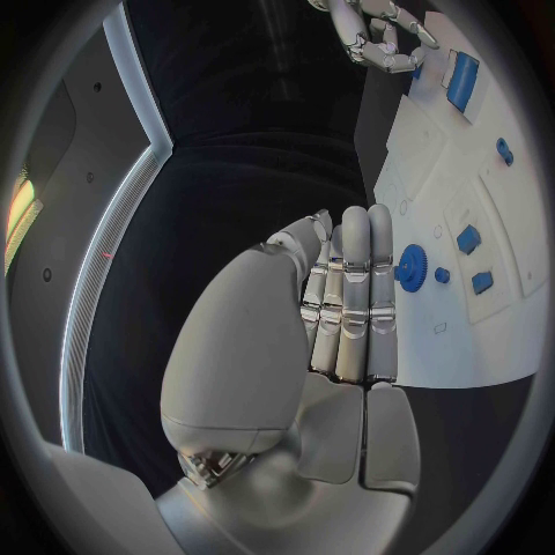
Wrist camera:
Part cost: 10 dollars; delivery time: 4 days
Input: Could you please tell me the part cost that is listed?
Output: The listed part cost is 10 dollars.
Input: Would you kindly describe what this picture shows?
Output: A wrist camera's view shows a grey robotic hand with metallic finger joints, a second robotic hand near the top, and several blue parts on a white surface against a dark backdrop.
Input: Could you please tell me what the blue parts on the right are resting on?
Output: The blue parts are resting on a white surface.
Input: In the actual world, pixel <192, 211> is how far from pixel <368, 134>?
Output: 0.944 meters
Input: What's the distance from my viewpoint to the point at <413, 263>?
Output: 0.182 meters
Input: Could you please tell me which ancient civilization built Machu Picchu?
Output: The Inca
